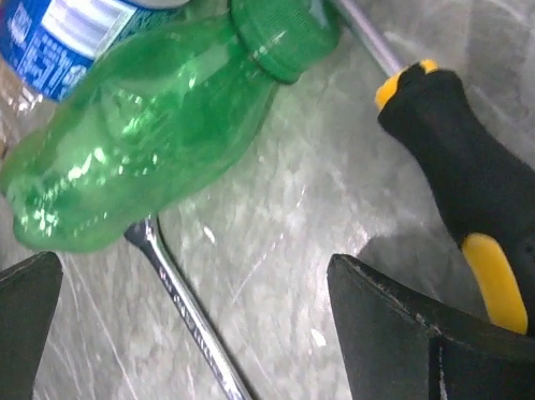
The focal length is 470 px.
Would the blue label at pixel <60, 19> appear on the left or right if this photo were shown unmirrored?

left

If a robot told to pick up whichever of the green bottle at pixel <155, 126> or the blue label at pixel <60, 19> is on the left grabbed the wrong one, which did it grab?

the green bottle

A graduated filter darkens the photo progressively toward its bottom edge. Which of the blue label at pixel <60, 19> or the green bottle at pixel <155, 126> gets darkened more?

the green bottle

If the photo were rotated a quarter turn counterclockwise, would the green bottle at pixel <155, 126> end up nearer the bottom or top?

bottom

